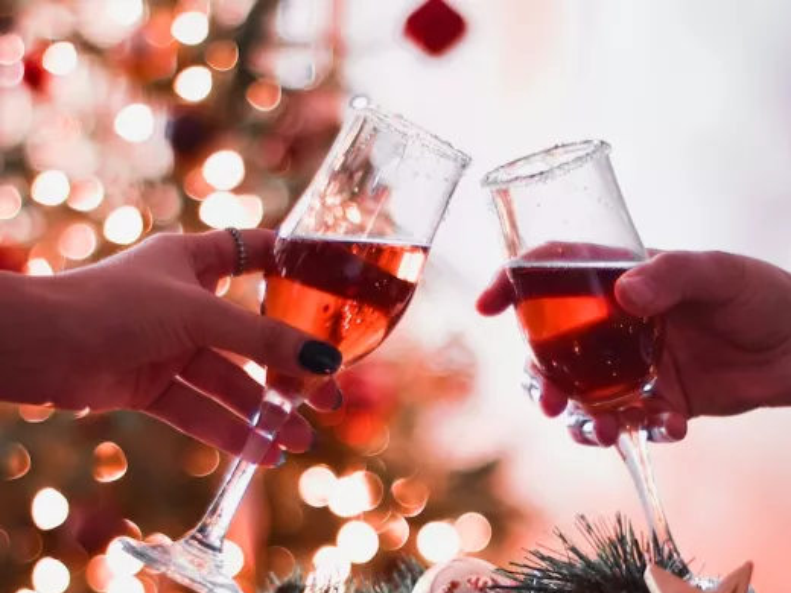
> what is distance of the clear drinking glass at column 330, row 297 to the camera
Roughly 82.7 cm.
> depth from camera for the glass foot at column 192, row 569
Roughly 84.0 cm.
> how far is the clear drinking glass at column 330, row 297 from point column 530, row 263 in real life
Roughly 9.4 cm.
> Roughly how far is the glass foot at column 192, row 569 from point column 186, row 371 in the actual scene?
Roughly 18.3 cm.
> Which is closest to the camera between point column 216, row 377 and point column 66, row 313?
Point column 66, row 313.
